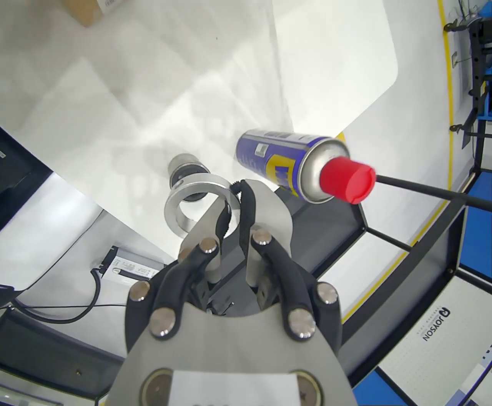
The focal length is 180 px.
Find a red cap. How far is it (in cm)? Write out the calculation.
Position in the image: (347, 179)
Edges: (322, 169), (372, 189)
Span in the image = sqrt((372 - 322)^2 + (189 - 169)^2) = 54 px
Real span: about 4.1 cm
Distance = focal length * real span / span in the image = 180 * 4.1 / 54 = 13.7 cm
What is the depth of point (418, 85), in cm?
128.3
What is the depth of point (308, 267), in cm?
79.1
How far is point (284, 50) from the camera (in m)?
0.263
